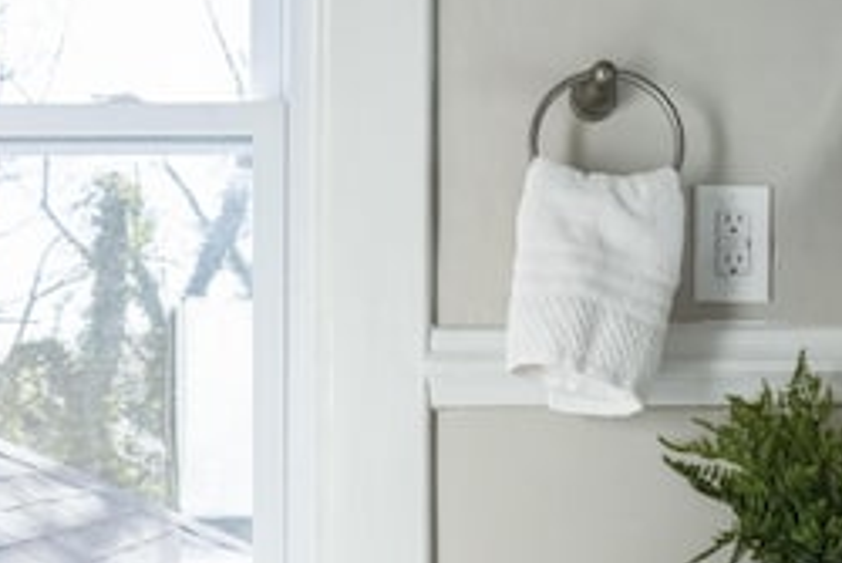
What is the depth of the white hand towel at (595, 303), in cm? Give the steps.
Edge pixels: (595, 172), (595, 416)
True size ≈ 23.3 cm
Size in pixels = 416 - 172 = 244 px
Focal length ≈ 960 px
Depth = focal length · true size / size in pixels = 960 · 23.3 / 244 = 91.7 cm
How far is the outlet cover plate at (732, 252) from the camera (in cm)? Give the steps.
Edge pixels: (731, 183), (731, 306)
True size ≈ 12.9 cm
Size in pixels = 306 - 183 = 123 px
Depth = focal length · true size / size in pixels = 960 · 12.9 / 123 = 100.7 cm
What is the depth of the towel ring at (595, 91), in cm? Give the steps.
Edge pixels: (529, 122), (686, 135)
True size ≈ 16.3 cm
Size in pixels = √((686 - 529)² + (135 - 122)²) = 158 px
Depth = focal length · true size / size in pixels = 960 · 16.3 / 158 = 99.0 cm
